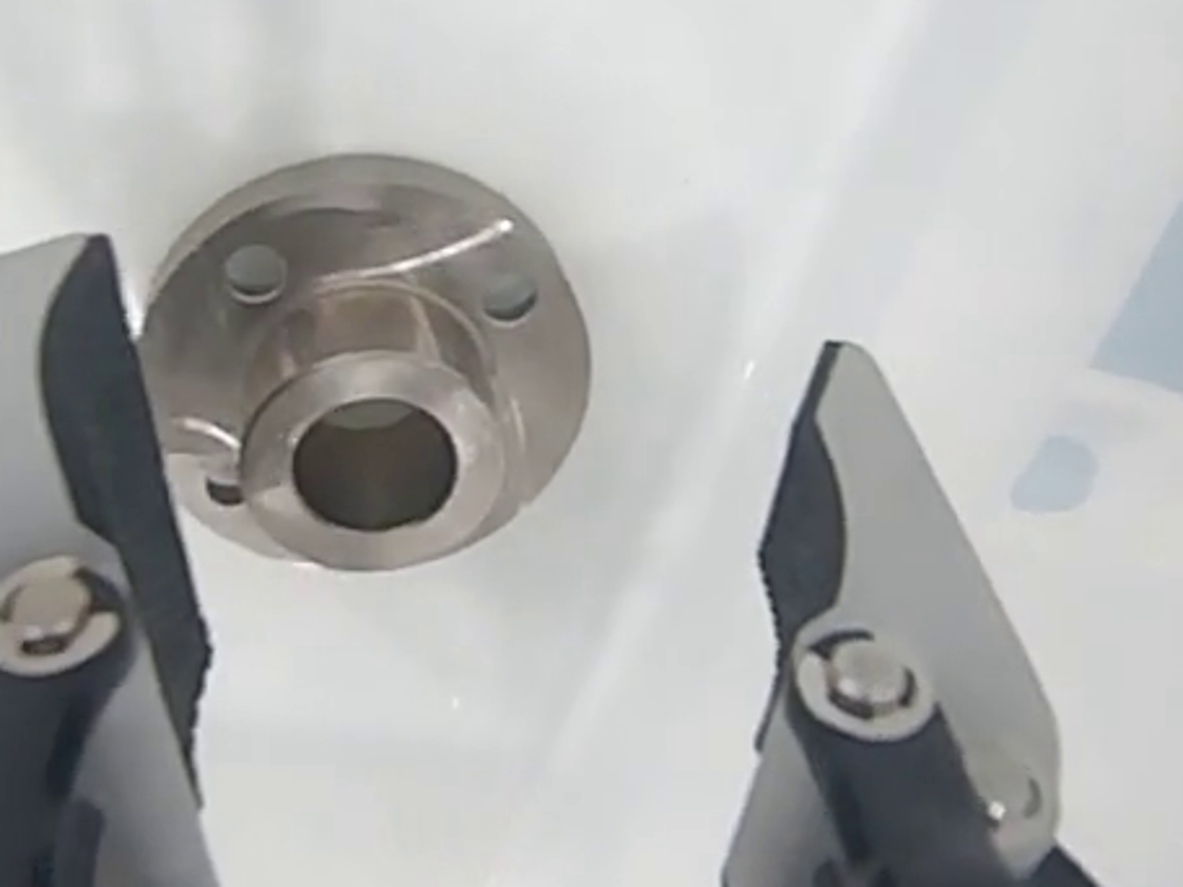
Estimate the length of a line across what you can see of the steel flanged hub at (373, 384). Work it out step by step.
True size ≈ 4.9 cm
Edge pixels: (314, 162), (421, 563)
Size in the image = √((421 − 314)² + (563 − 162)²) = 415 px
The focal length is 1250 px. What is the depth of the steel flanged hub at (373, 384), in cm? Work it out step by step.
Distance = focal length × true size ÷ size in the image = 1250 × 4.9 ÷ 415 = 14.8 cm
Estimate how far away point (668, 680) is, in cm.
19.7
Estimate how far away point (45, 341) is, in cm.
10.9
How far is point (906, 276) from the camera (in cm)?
16.4
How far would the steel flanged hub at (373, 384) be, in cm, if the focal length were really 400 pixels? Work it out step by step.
Distance = focal length × true size ÷ size in the image = 400 × 4.9 ÷ 415 = 4.7 cm
